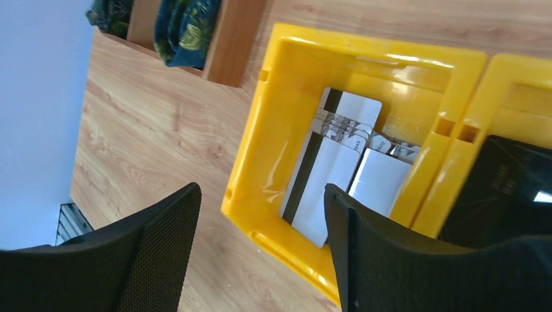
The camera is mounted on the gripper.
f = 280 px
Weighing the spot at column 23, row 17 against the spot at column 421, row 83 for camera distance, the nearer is the spot at column 421, row 83.
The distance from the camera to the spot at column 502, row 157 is 161 mm.
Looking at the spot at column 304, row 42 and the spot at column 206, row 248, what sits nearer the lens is the spot at column 304, row 42.
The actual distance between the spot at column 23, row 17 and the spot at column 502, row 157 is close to 688 mm.
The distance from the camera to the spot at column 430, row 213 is 128 mm.
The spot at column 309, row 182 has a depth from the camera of 239 mm.
